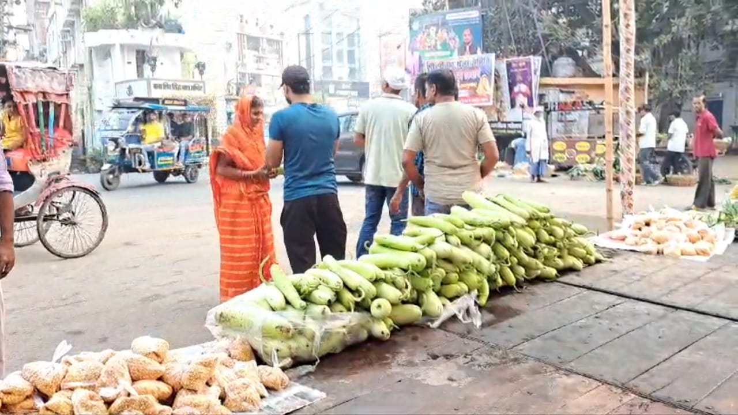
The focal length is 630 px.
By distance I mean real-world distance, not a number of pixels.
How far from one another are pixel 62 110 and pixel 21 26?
28.4 m

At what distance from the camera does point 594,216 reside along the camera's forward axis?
9.49 meters

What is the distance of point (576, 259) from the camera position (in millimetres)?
4102

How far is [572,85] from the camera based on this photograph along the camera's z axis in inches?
690

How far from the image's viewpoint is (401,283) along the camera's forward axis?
295 cm

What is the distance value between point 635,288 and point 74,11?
3310 centimetres

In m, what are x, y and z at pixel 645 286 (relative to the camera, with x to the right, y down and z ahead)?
(1.56, 0.45, 3.57)

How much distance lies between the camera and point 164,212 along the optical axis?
1091 centimetres

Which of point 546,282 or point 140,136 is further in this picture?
point 140,136

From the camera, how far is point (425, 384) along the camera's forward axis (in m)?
2.29

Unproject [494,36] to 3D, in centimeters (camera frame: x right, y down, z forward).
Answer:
(386, -528, 1953)

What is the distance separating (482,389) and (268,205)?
2.61 m

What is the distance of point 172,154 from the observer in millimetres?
16406

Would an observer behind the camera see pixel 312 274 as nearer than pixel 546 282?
Yes

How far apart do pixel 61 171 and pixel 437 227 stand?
5642mm

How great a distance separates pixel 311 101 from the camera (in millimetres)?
4199

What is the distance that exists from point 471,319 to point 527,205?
4.44ft

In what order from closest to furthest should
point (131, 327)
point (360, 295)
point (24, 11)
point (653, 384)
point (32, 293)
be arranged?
point (653, 384), point (360, 295), point (131, 327), point (32, 293), point (24, 11)

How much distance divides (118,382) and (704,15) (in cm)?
1795

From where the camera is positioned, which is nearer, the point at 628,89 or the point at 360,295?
the point at 360,295

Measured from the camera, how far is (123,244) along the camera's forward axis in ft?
26.3

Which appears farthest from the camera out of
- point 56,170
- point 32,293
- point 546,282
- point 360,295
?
point 56,170

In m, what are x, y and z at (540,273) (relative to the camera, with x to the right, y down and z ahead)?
(1.01, 0.39, 3.74)
